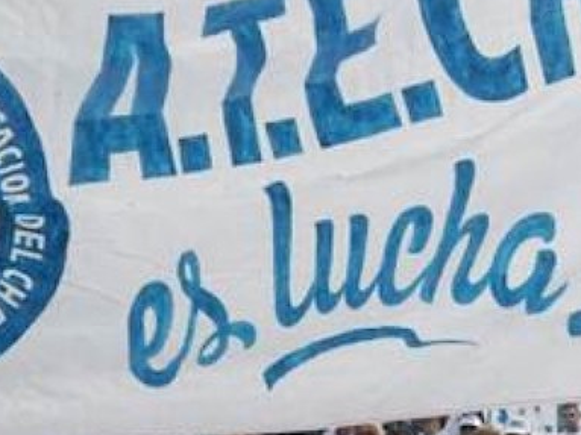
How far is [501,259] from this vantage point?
419cm

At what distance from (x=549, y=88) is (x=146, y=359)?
1.25 meters

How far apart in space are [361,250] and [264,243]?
0.81 feet

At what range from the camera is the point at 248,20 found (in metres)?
4.13

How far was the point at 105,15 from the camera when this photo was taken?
4.01 metres

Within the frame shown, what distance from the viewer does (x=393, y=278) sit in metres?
4.11

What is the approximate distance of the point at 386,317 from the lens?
410cm

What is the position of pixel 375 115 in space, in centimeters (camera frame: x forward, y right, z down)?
(417, 21, -25)

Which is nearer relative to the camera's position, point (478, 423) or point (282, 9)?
point (282, 9)

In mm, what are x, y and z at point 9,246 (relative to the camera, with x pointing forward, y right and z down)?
(3826, -643, 66)

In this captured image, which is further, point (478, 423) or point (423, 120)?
point (478, 423)

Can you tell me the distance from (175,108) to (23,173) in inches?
16.0

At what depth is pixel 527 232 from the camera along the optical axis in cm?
421

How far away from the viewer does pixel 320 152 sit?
4.12m

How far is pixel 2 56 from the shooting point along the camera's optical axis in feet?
12.7

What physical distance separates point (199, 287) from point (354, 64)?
0.69 metres

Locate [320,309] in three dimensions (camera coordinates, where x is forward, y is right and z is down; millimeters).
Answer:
(4062, 74, 225)

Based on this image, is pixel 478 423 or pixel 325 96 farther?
pixel 478 423

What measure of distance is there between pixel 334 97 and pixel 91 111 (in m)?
0.61

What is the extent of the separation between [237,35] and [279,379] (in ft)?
2.77

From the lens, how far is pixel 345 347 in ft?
13.3
